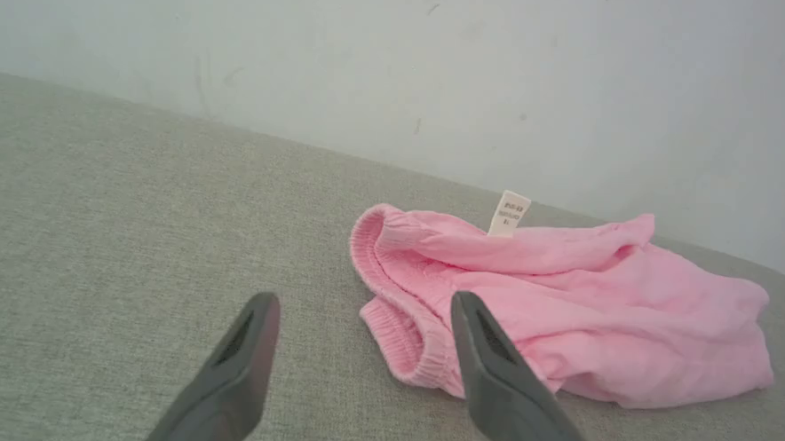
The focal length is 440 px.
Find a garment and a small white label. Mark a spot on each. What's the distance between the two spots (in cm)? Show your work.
Garment: pixel (634, 331), depth ≈ 22.1 cm
Small white label: pixel (511, 207), depth ≈ 24.2 cm
Offset in the image plane ≈ 8.8 cm
Depth offset = 24.2 - 22.1 = 2.1 cm
Total distance = √(offset in the image plane² + depth offset²) = √(8.8² + 2.1²) = 9.0 cm
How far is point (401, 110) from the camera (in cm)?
54.3
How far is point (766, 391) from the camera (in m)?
0.286
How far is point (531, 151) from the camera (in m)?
0.584
